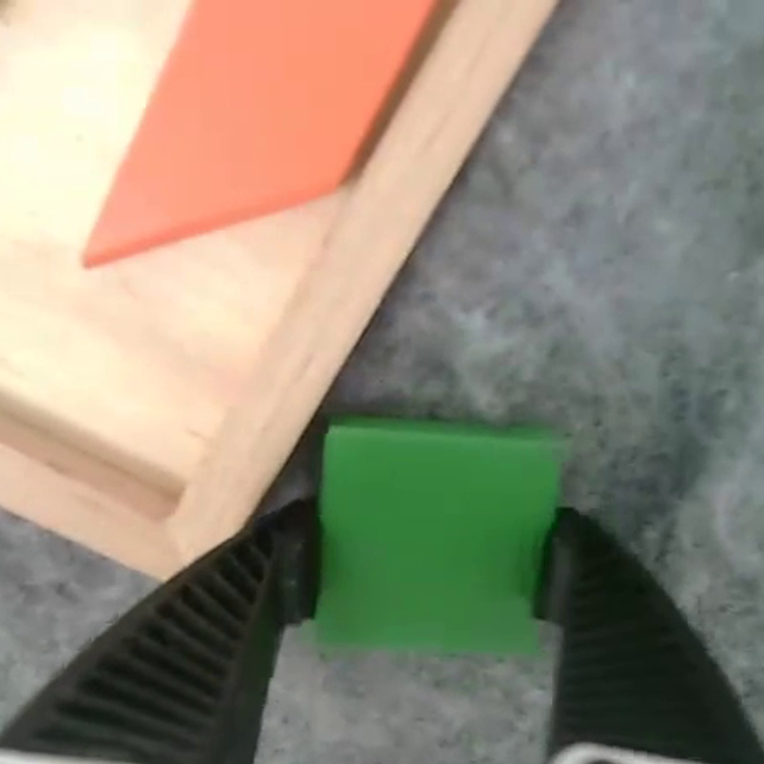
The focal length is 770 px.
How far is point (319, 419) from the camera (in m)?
0.13
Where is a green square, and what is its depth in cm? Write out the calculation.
Location: (434, 510)
Endpoints: (320, 530), (547, 542)
Size in pixels = √((547 - 320)² + (542 - 530)²) = 227 px
Actual size ≈ 3.5 cm
Distance = focal length · actual size / size in pixels = 770 · 3.5 / 227 = 11.9 cm
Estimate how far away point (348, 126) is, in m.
0.10
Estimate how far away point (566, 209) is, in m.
0.12
